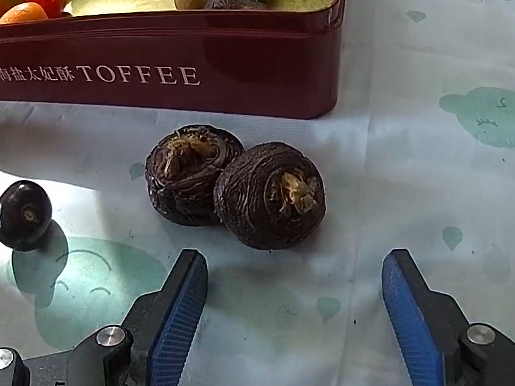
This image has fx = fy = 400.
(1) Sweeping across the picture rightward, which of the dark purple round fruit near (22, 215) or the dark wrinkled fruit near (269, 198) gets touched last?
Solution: the dark wrinkled fruit
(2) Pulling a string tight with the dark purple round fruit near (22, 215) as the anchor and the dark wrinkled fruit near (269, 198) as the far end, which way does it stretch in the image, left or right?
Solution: right
